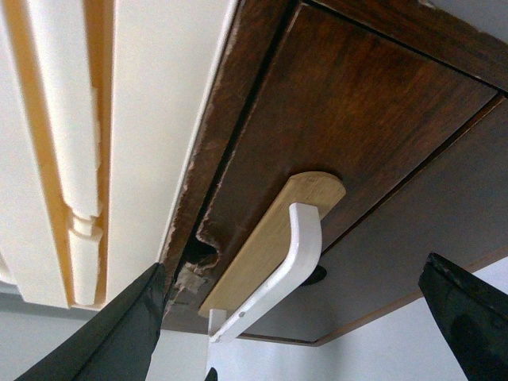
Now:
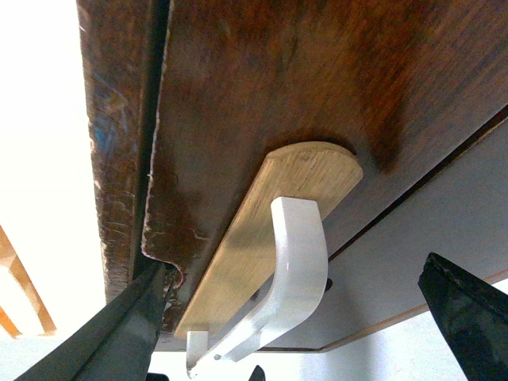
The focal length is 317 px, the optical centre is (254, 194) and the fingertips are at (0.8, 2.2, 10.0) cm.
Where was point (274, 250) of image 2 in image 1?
[289, 236]
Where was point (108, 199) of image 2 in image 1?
[187, 197]
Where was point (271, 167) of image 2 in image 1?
[292, 184]
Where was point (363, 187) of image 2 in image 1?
[346, 201]
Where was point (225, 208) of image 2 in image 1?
[259, 208]
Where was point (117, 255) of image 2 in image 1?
[178, 237]
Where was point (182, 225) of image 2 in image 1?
[229, 218]
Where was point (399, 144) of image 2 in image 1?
[367, 175]
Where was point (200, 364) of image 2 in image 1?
[219, 332]
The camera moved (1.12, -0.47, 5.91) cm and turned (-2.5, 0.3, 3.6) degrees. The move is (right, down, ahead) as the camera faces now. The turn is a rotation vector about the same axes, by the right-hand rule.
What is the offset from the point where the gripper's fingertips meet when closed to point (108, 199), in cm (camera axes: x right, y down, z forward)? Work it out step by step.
In image 1: (187, 197)
Lens distortion: small
Corrected for the turn = (187, 197) rotated by (2.5, -0.3, -3.6) degrees = (185, 187)
Disparity in x = 185 − 108 = 77 px
Pixels from centre = 185 − 254 = -69 px
Depth = (focal length × move right − pixels from centre × move ahead) / disparity = (317 × 1.12 − (-69) × 5.91) / 77 = (355.04 − (-407.79)) / 77 = 762.83 / 77 = 9.9 cm
Right of the camera = (x − centre x) × depth / focal length = (108 − 254) × 9.9 / 317 = -4.6 cm
Down from the camera = (y − centre y) × depth / focal length = (199 − 194) × 9.9 / 317 = 0.2 cm
Offset = (right, down, depth) − fingertips = (-4.6, 0.2, 9.9) − (0.8, 2.2, 10.0) = (-5.4, -2.0, -0.1) cm
Would the fingertips close on that exact spot? no
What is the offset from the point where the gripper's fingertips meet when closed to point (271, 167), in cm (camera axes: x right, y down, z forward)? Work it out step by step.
In image 1: (292, 184)
Lens distortion: small
Corrected for the turn = (292, 184) rotated by (2.5, -0.3, -3.6) degrees = (289, 168)
Disparity in x = 289 − 271 = 18 px
Pixels from centre = 289 − 254 = 35 px
Depth = (focal length × move right − pixels from centre × move ahead) / disparity = (317 × 1.12 − 35 × 5.91) / 18 = (355.04 − 206.85) / 18 = 148.19 / 18 = 8.2 cm
Right of the camera = (x − centre x) × depth / focal length = (271 − 254) × 8.2 / 317 = 0.4 cm
Down from the camera = (y − centre y) × depth / focal length = (167 − 194) × 8.2 / 317 = -0.7 cm
Offset = (right, down, depth) − fingertips = (0.4, -0.7, 8.2) − (0.8, 2.2, 10.0) = (-0.4, -2.9, -1.8) cm
Would the fingertips close on that exact spot? no
